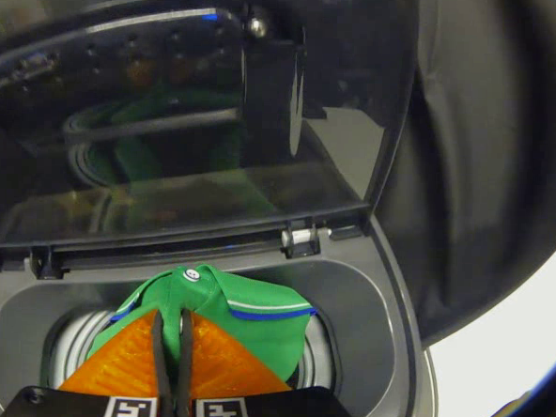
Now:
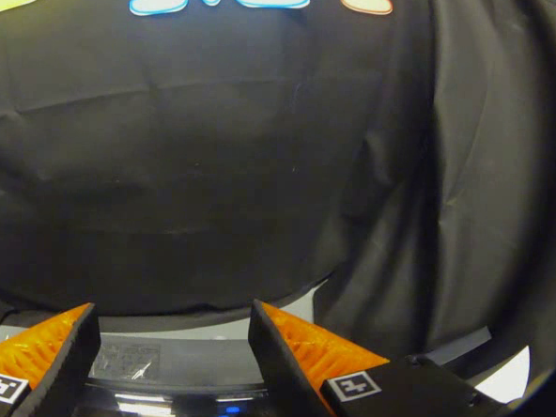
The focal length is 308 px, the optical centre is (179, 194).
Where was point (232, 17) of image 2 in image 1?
out of view
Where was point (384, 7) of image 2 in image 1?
out of view
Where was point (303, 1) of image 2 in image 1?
out of view
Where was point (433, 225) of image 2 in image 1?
[416, 107]
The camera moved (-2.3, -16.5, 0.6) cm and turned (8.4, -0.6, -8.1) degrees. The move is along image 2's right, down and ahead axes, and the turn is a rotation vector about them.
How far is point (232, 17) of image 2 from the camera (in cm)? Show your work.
Same point in image 1: out of view, so can't triangulate
Estimated depth ~ 49.5 cm
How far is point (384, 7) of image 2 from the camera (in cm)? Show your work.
Same point in image 1: out of view, so can't triangulate
Estimated depth ~ 47.0 cm
